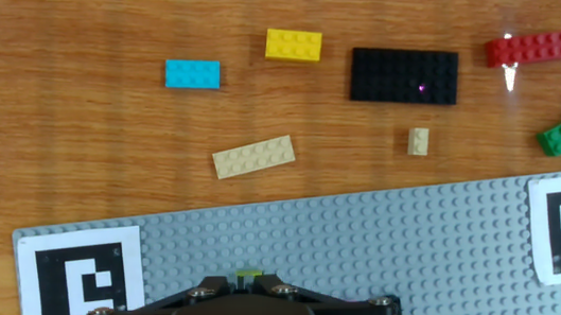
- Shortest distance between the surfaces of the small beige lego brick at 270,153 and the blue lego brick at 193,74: 3.7 cm
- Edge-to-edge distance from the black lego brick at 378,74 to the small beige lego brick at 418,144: 1.6 cm
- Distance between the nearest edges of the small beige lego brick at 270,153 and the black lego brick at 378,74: 4.4 cm
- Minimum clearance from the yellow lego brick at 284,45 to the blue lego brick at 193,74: 2.7 cm
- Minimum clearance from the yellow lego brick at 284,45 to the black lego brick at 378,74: 2.1 cm
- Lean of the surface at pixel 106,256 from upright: 89 degrees
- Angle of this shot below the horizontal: 84 degrees
